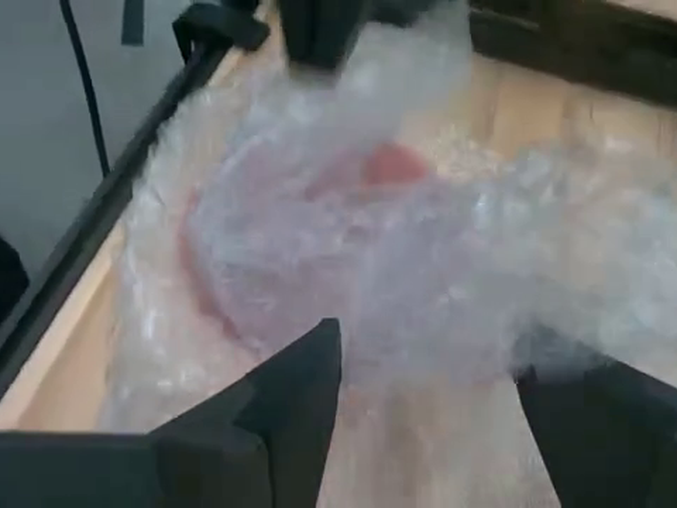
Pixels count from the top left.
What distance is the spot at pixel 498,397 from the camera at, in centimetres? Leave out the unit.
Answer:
21.0
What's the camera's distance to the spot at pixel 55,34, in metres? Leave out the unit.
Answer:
1.326
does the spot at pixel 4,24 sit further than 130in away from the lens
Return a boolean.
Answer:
False
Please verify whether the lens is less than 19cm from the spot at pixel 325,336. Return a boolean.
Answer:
True
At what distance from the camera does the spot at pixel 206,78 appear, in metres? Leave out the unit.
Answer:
0.295
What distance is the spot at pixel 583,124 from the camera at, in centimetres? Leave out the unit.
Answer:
29.2
